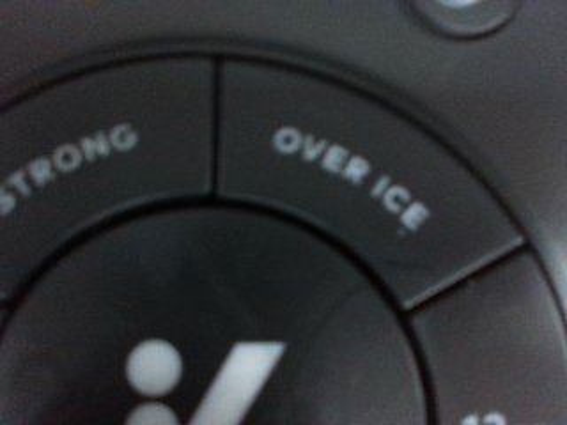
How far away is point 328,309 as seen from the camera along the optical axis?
48 mm

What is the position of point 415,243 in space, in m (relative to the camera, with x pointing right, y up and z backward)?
(0.011, -0.003, -0.049)

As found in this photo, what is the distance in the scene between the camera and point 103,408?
0.046 metres

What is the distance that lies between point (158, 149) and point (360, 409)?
29mm

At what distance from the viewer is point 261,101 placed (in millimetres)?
49

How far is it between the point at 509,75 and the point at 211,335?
0.122 feet

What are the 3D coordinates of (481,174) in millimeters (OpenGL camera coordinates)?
(17, 3, -50)

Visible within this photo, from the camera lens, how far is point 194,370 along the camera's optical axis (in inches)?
1.85

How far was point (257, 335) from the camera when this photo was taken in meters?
0.048

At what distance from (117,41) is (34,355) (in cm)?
2.8

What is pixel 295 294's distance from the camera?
0.158 ft

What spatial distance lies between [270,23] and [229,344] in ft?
0.098

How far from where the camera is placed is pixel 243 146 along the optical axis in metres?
0.049

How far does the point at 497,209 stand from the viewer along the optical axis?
50 mm

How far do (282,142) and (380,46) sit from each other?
1.3cm

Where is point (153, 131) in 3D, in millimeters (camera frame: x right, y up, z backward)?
(-12, 7, -49)

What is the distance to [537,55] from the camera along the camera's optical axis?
0.053 meters
